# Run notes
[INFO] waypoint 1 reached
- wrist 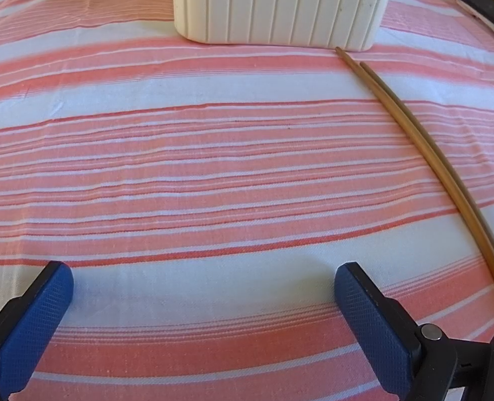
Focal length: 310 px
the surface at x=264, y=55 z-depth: 19 centimeters
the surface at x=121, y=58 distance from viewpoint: 17 centimeters
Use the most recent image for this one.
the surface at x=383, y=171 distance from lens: 15 centimeters
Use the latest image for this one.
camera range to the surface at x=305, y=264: 12 centimeters
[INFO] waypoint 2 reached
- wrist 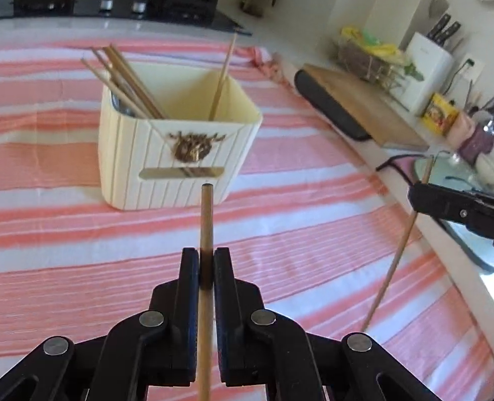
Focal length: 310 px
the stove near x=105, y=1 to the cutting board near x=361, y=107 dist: 67 centimeters
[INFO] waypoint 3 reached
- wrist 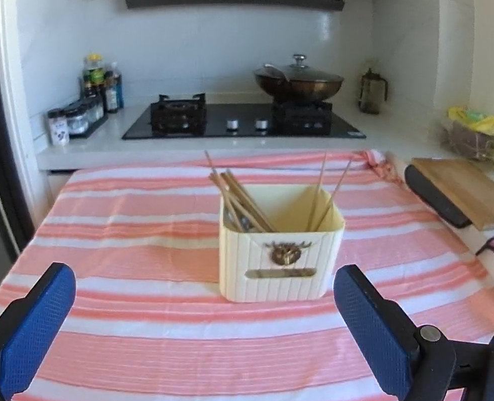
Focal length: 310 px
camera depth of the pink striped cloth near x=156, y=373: 31 centimeters
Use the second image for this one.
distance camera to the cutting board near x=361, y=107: 64 centimeters
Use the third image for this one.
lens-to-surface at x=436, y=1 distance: 72 centimeters
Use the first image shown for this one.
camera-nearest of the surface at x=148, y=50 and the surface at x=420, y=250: the surface at x=420, y=250
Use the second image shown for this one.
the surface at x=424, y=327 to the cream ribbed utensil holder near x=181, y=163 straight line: 40 centimeters
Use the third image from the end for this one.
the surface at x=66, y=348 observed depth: 9 centimeters
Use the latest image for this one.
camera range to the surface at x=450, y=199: 57 centimeters
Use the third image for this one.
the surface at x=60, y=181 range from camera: 79 centimeters
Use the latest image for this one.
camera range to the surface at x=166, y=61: 118 centimeters
